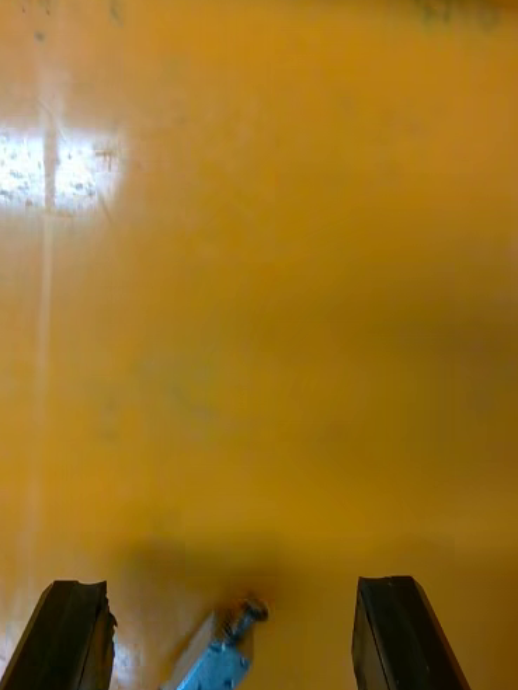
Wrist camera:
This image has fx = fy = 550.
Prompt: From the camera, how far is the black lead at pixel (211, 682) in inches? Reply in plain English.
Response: The black lead at pixel (211, 682) sits about 4.6 in away.

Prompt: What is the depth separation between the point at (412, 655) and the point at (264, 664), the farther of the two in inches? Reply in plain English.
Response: Just about 1.7 in.

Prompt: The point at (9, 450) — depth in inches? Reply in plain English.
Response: Around 4.5 in.

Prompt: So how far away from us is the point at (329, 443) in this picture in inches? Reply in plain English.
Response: 4.7 in, roughly.

